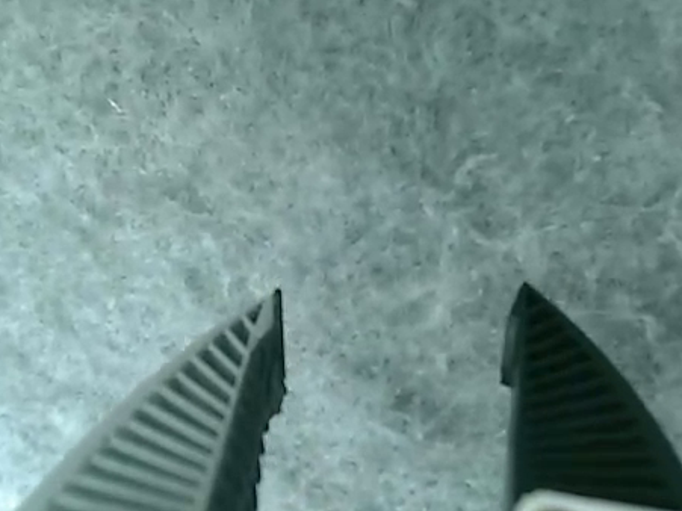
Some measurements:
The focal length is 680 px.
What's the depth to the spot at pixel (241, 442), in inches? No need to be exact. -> about 4 inches
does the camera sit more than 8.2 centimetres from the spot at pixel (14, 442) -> yes
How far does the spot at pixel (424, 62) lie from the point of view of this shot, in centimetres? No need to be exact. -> about 15 centimetres
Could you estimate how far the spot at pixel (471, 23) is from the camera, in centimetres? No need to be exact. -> about 15 centimetres
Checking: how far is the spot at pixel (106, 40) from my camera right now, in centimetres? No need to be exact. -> about 15 centimetres
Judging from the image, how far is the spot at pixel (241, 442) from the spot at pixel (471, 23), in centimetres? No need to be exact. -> about 10 centimetres
